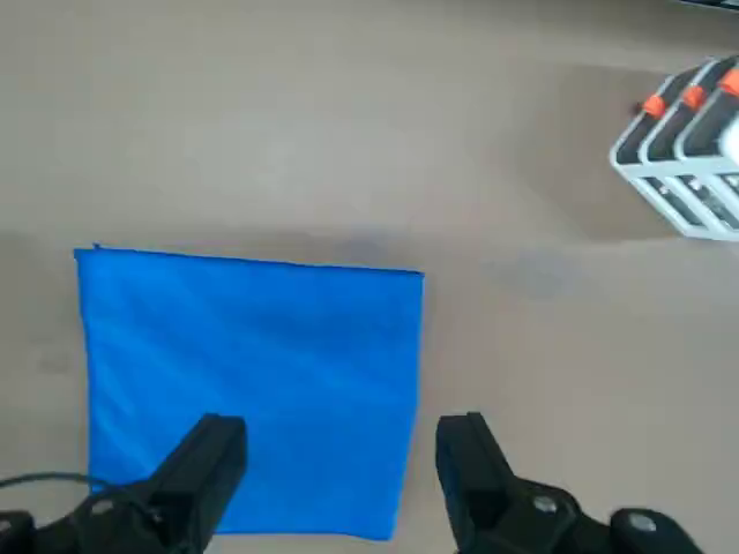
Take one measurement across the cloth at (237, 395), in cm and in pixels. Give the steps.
Actual size ≈ 37.6 cm
Opposite edges: (90, 385), (414, 409)
Size in pixels = √((414 − 90)² + (409 − 385)²) = 325 px
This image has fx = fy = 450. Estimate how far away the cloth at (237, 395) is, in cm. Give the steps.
Distance from the camera = focal length × actual size ÷ size in pixels = 450 × 37.6 ÷ 325 = 52.1 cm
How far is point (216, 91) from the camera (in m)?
0.46
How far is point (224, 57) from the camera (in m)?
0.46
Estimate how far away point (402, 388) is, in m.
0.55
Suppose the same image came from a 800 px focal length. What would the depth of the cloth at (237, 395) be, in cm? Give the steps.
Distance from the camera = focal length × actual size ÷ size in pixels = 800 × 37.6 ÷ 325 = 92.6 cm
